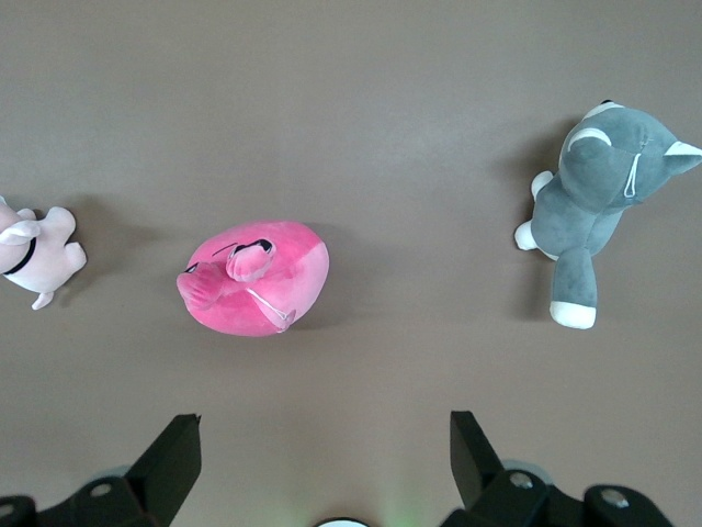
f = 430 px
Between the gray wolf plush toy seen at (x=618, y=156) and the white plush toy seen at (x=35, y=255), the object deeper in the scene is the white plush toy.
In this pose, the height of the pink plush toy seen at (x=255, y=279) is 20.0 cm.
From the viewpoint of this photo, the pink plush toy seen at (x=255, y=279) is 45.1 cm away.
